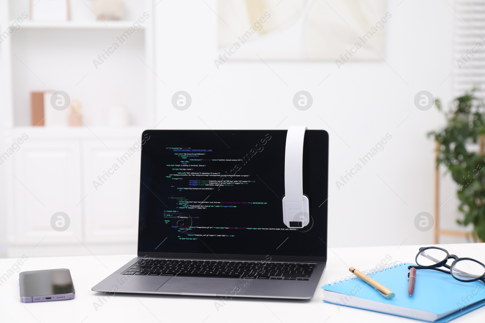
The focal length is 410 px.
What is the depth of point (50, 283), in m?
0.797
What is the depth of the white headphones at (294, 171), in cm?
82.2
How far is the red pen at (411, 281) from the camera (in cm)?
76.9
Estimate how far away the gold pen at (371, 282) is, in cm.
74.6
